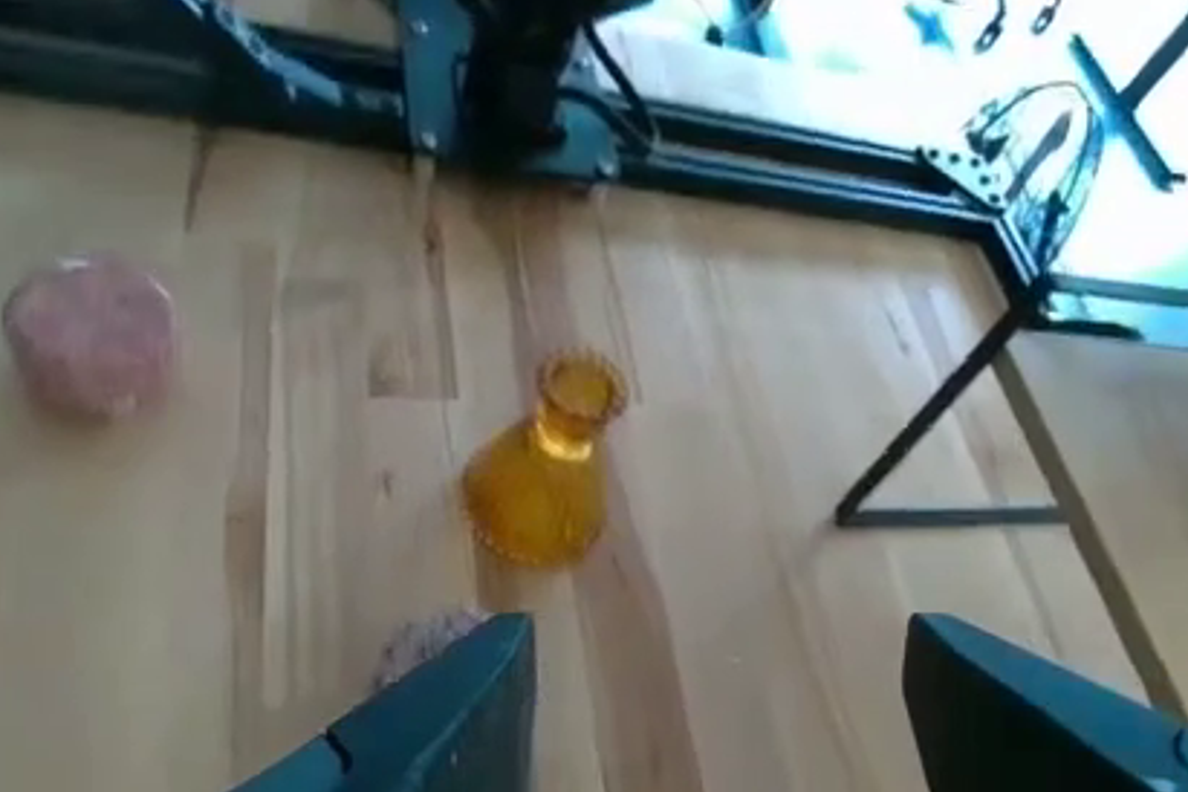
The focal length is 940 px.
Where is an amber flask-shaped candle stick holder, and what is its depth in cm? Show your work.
Pixel: (536, 472)
Edge pixels: (485, 448), (599, 465)
Apparent size = √((599 - 485)² + (465 - 448)²) = 115 px
Real size ≈ 5.3 cm
Depth = focal length · real size / apparent size = 940 · 5.3 / 115 = 43.3 cm
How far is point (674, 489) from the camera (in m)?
0.480
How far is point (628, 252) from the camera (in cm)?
56.8
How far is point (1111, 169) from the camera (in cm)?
272.5
